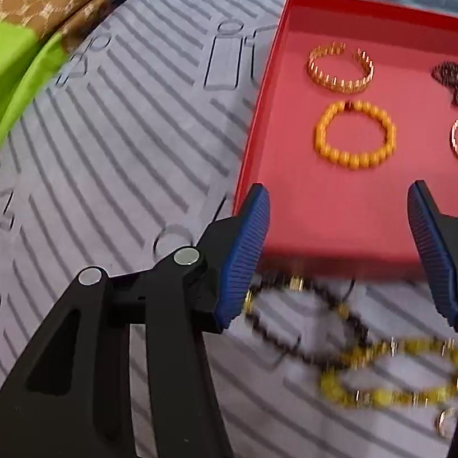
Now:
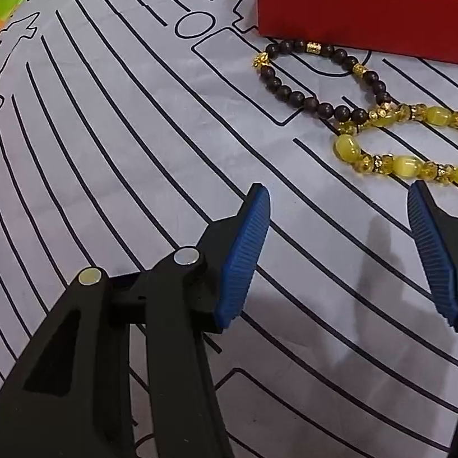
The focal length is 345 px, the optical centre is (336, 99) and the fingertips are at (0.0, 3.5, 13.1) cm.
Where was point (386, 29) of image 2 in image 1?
[370, 259]
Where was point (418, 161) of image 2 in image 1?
[396, 389]
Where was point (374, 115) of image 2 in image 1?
[355, 356]
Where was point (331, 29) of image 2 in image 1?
[314, 259]
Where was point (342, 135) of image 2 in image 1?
[326, 380]
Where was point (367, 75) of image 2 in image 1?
[350, 318]
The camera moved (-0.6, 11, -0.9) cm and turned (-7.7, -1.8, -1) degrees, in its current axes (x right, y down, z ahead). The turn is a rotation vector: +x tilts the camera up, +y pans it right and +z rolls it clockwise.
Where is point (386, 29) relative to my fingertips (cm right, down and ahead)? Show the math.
Match in image 1: (370, 259)
Lens distortion: too large to triangulate
Estimated depth ≈ 18.8 cm
Right of the camera = (x - centre x) * depth / focal length = (386 - 336) * 18.8 / 345 = 2.7 cm
Down from the camera = (y - centre y) * depth / focal length = (29 - 99) * 18.8 / 345 = -3.8 cm
Offset = (right, down, depth) - fingertips = (2.7, -3.8, 18.8) - (0.0, 3.5, 13.1) = (2.7, -7.3, 5.7) cm
Between the fingers? no
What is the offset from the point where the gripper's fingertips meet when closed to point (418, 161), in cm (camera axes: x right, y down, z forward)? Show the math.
Match in image 1: (396, 389)
Lens distortion: too large to triangulate
Estimated depth ≈ 16.3 cm
Right of the camera = (x - centre x) * depth / focal length = (418 - 336) * 16.3 / 345 = 3.9 cm
Down from the camera = (y - centre y) * depth / focal length = (161 - 99) * 16.3 / 345 = 2.9 cm
Offset = (right, down, depth) - fingertips = (3.9, 2.9, 16.3) - (0.0, 3.5, 13.1) = (3.9, -0.6, 3.2) cm
Between the fingers? no
